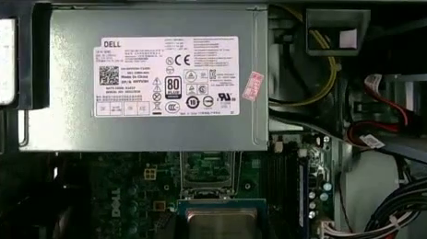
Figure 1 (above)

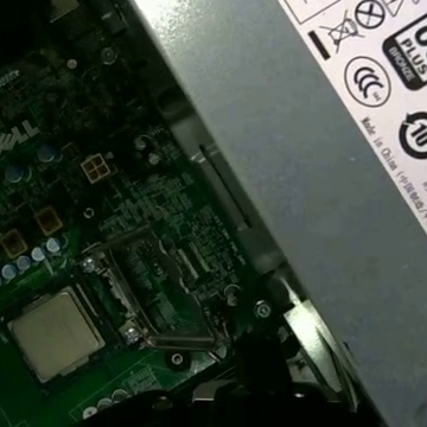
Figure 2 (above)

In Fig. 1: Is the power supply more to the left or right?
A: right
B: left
B
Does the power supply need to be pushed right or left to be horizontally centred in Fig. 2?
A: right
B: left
B
